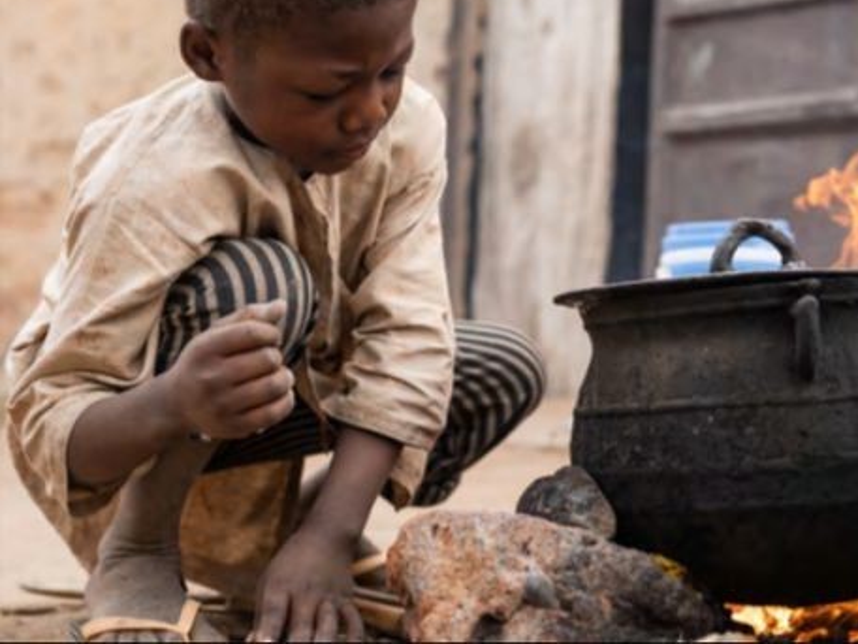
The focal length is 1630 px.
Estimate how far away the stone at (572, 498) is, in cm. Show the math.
Opposite edges: (518, 498), (616, 527)
Physical span ≈ 12.8 cm
Span in pixels = √((616 − 518)² + (527 − 498)²) = 102 px
Distance = focal length × physical span / span in pixels = 1630 × 12.8 / 102 = 204.5 cm
